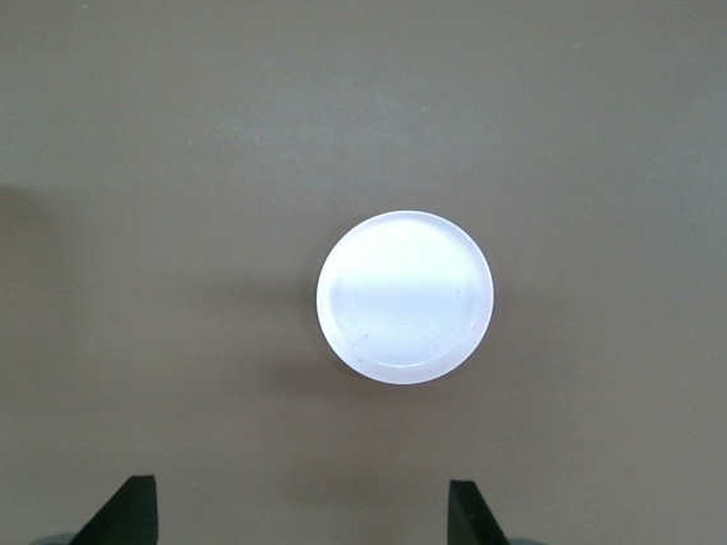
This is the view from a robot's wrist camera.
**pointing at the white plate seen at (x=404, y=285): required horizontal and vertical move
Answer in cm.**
Right by 8.2 centimetres, up by 4.3 centimetres.

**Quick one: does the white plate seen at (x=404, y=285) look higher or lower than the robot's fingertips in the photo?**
Higher.

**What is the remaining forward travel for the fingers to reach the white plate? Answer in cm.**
37.2 centimetres.

